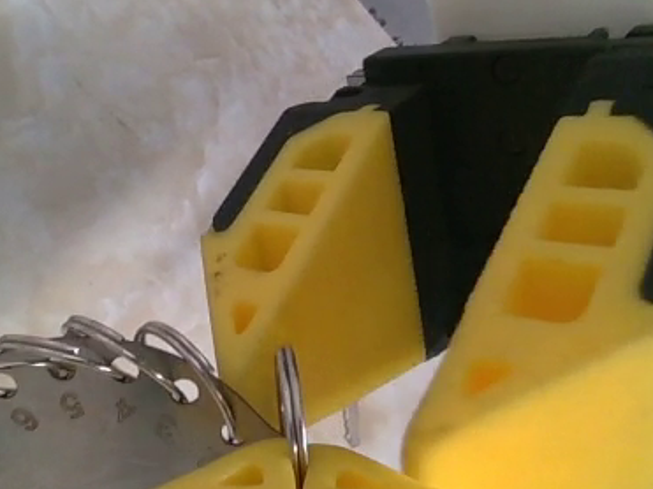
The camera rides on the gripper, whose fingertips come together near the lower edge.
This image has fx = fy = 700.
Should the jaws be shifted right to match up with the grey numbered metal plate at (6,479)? no
